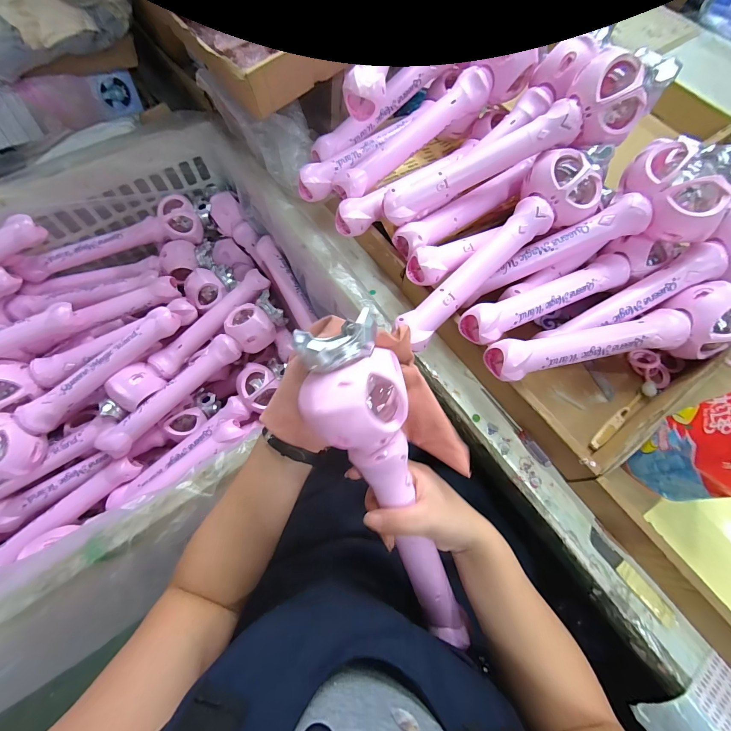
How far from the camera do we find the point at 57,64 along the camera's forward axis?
0.528m

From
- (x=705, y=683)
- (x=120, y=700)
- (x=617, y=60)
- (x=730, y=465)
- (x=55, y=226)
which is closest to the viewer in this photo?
(x=120, y=700)

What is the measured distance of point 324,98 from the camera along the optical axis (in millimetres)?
547

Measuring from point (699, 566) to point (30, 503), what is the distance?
92.0cm

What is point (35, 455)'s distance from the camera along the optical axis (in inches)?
19.69

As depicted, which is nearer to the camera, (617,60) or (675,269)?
(617,60)

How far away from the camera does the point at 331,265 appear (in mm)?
499

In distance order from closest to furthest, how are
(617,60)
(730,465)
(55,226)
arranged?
(730,465)
(617,60)
(55,226)

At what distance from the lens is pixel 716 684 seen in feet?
1.129

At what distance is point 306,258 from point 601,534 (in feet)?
1.817

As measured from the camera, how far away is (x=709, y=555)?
389 mm

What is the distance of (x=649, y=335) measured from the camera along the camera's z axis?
1.356ft

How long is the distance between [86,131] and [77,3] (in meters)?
0.182

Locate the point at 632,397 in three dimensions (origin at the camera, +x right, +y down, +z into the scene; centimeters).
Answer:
(36.6, 4.4, 45.9)

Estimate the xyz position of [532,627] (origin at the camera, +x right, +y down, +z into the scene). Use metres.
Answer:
(0.150, 0.235, 0.301)

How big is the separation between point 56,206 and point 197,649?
0.745m

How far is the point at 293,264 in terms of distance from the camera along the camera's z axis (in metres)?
0.618

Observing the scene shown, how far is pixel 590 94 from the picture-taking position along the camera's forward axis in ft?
1.313

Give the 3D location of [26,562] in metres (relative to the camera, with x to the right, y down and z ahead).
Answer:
(-0.356, 0.207, 0.351)

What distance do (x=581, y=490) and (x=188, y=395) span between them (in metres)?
0.614

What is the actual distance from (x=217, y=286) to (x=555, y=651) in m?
0.702

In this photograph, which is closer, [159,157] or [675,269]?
[675,269]

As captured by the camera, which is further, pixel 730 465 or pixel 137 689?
pixel 730 465
